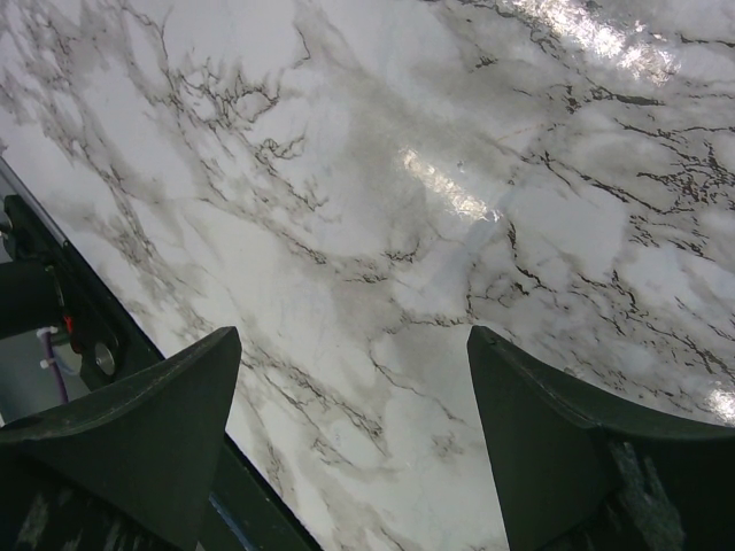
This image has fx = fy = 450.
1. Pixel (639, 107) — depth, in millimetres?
140 millimetres.
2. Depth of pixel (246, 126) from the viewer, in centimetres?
23.6 centimetres.
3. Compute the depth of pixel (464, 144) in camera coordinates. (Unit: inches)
6.9 inches.
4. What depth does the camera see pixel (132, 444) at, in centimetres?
8.2 centimetres.
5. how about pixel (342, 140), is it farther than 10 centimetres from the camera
Yes.
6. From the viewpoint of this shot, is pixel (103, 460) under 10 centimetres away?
Yes.
